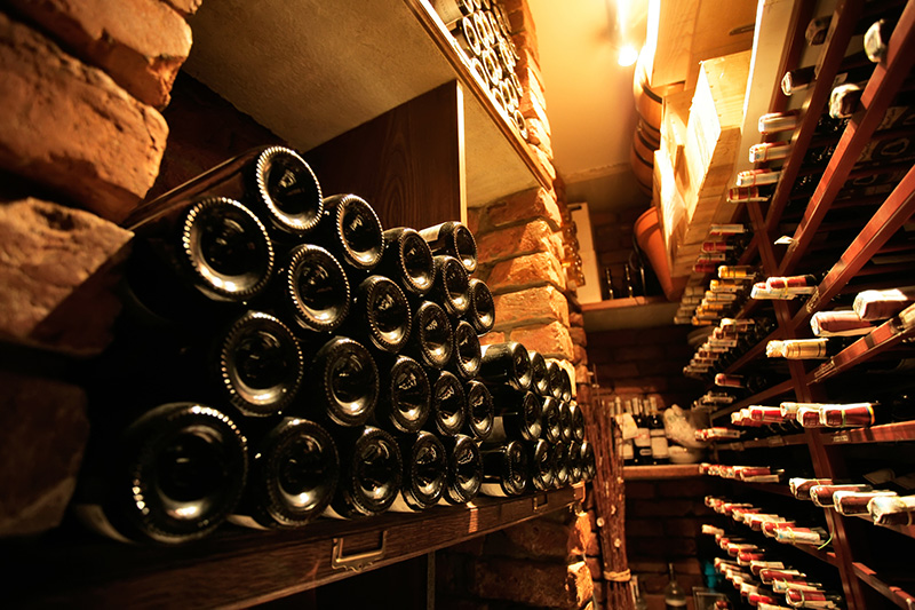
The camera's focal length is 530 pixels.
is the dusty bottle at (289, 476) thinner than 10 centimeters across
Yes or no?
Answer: yes
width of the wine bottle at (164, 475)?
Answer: 7.7 centimeters
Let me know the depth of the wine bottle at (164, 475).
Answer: 31.7 centimeters
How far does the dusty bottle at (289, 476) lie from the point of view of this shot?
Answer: 37.8 centimeters
